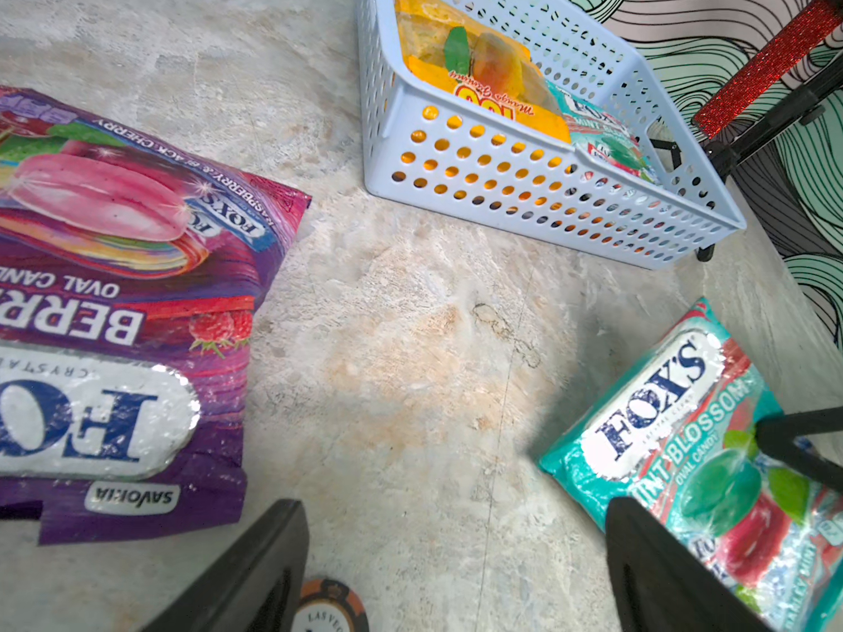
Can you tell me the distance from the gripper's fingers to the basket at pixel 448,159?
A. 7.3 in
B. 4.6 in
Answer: A
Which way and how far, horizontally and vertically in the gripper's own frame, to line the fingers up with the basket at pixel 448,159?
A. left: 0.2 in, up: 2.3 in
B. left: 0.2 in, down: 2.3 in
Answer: A
